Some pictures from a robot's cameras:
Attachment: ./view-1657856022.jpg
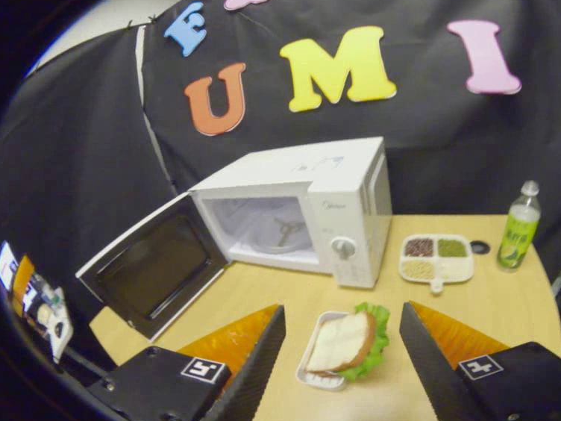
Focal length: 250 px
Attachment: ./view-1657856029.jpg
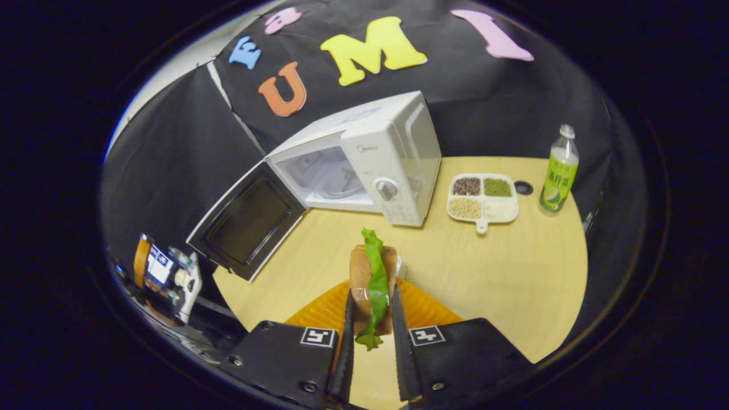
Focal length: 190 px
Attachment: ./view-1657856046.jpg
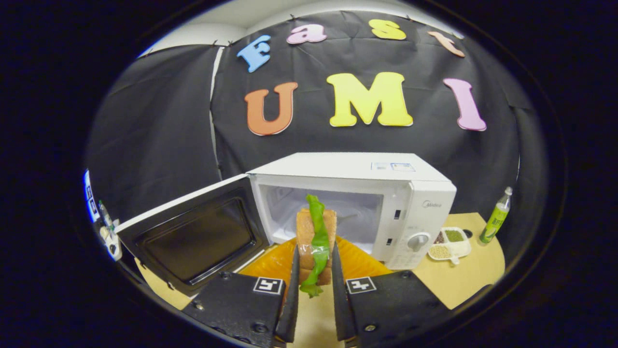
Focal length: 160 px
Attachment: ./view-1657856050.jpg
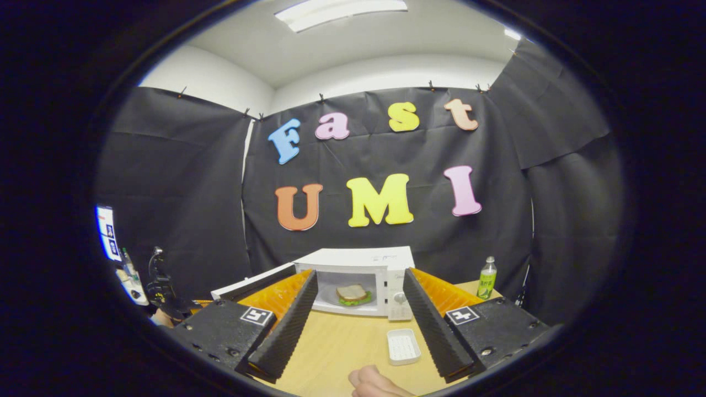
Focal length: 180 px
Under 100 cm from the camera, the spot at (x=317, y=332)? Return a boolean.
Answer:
True
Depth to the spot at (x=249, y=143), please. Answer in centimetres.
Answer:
About 114 cm
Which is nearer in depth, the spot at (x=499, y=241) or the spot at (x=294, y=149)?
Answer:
The spot at (x=499, y=241)
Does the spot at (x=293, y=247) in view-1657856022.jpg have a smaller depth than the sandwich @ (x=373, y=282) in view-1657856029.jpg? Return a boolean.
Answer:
False
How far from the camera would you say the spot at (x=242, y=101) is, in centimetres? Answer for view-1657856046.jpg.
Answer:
About 66 cm
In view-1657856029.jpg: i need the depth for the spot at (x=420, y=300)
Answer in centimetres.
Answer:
About 10 cm
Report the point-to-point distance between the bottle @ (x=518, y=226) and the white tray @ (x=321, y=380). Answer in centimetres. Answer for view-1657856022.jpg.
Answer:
About 43 cm
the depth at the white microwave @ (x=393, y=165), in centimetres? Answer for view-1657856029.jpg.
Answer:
About 26 cm
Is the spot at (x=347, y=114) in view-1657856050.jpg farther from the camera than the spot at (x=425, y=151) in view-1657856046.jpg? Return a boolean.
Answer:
True
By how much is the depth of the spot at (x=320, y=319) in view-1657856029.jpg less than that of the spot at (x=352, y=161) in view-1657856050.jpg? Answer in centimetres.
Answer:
93 cm
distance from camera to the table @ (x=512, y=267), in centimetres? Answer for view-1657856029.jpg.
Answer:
About 22 cm
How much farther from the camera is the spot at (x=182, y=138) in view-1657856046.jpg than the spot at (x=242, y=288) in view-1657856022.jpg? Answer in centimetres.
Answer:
12 cm
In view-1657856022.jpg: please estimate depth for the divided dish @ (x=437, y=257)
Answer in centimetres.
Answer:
About 41 cm
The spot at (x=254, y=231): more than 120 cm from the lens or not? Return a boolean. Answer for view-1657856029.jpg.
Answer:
False
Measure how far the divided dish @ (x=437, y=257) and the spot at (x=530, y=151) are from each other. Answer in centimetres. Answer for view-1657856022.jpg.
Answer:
About 48 cm
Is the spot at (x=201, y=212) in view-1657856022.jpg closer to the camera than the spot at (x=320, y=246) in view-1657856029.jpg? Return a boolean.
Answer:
False
